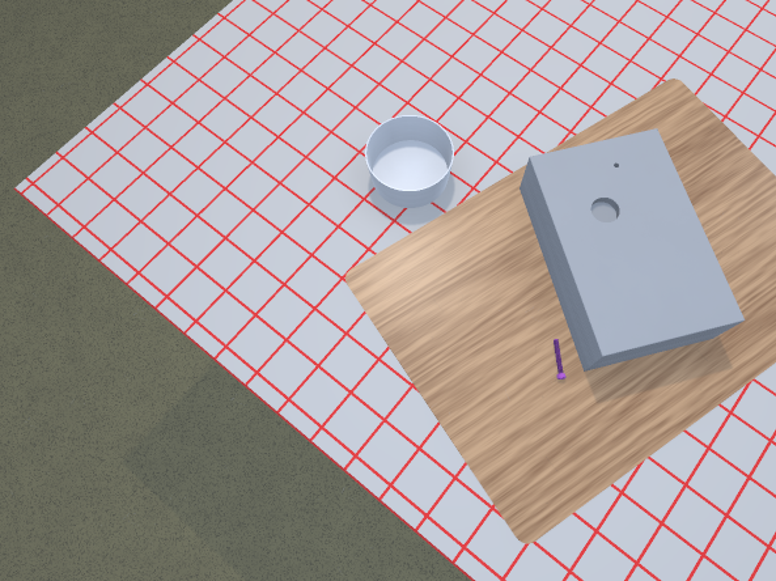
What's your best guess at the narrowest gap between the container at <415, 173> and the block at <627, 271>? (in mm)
69

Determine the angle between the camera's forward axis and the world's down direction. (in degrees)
21

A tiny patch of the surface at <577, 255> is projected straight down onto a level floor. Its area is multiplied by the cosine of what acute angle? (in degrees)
0

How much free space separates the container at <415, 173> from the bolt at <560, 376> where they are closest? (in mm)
180

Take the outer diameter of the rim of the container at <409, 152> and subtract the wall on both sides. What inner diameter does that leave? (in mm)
82

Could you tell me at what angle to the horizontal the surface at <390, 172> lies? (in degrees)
0

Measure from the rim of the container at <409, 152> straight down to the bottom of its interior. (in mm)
34

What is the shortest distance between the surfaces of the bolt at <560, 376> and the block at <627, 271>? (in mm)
14

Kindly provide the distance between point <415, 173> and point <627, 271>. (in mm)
229

